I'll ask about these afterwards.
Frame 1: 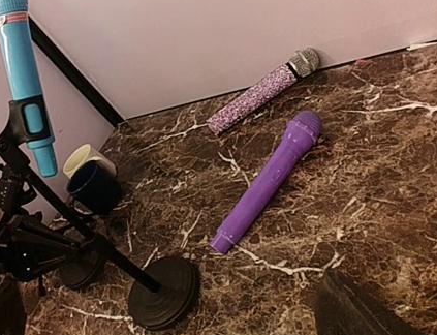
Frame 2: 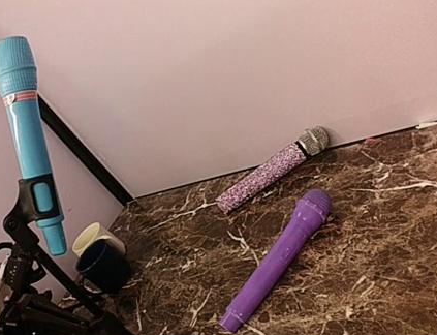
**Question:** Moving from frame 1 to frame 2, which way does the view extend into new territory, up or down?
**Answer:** up

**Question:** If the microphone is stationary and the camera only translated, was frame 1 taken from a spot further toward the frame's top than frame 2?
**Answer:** no

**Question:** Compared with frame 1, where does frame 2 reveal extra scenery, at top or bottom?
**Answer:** top

